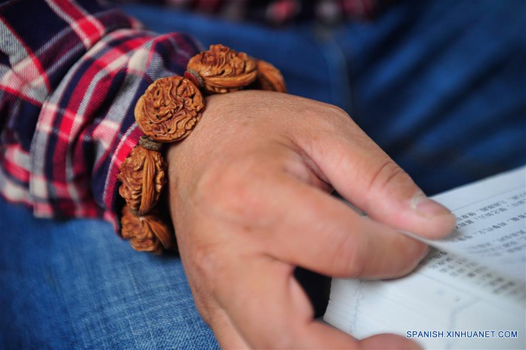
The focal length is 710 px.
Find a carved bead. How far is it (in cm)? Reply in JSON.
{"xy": [223, 69], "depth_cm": 25.4}
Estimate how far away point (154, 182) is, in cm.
24.2
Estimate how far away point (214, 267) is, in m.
0.217
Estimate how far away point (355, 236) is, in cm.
20.4
